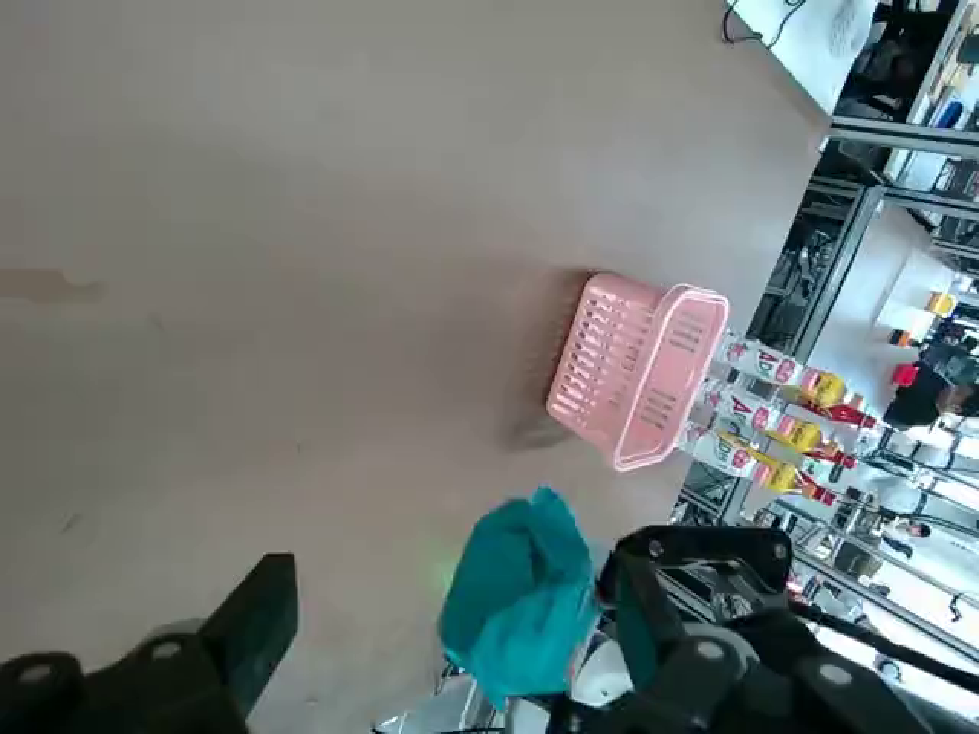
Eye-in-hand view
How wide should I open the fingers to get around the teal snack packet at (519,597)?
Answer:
5.2cm
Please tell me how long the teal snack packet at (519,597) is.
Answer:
7.3cm
